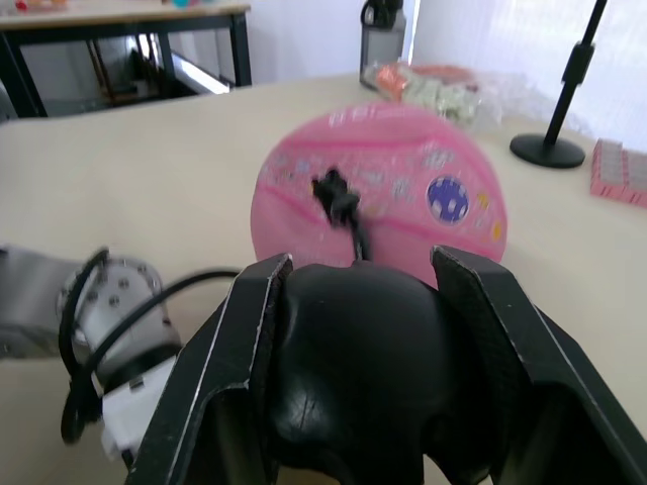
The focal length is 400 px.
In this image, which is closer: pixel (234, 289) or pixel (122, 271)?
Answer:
Pixel (234, 289).
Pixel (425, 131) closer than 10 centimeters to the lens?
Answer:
No.
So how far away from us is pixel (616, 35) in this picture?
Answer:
61.5 centimeters.
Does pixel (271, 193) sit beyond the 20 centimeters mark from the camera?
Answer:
Yes.
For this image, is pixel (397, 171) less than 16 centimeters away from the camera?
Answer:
No.
